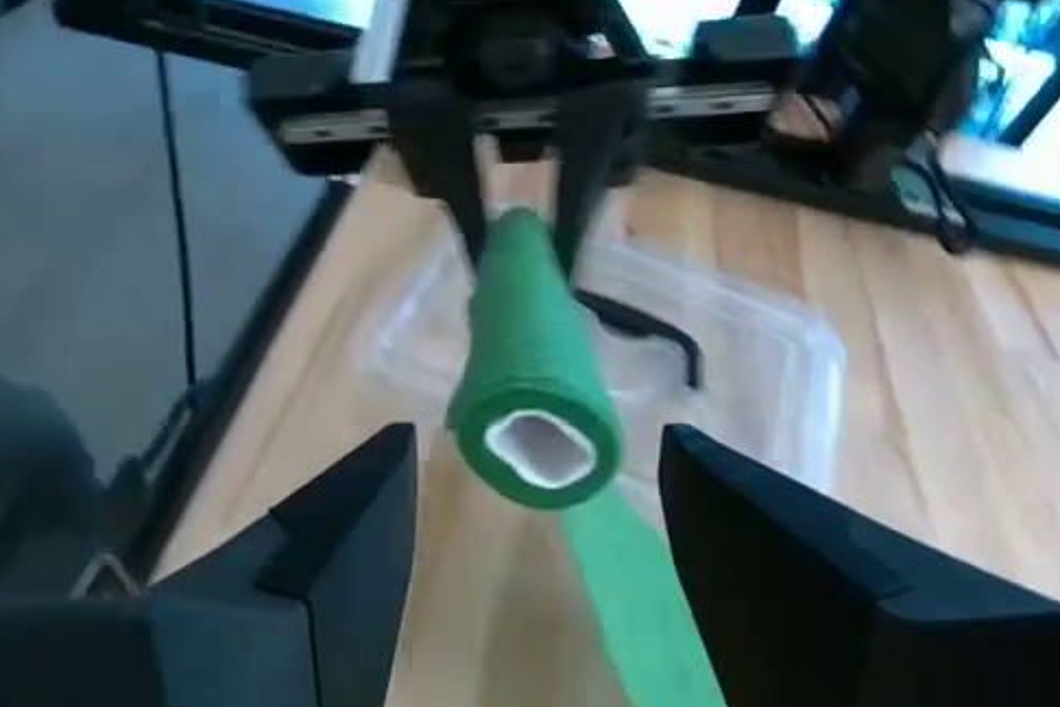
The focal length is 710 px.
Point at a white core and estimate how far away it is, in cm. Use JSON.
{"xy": [535, 444], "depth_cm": 14.1}
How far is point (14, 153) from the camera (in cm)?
153.0
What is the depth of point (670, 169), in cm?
54.5
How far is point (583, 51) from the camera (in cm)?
22.9
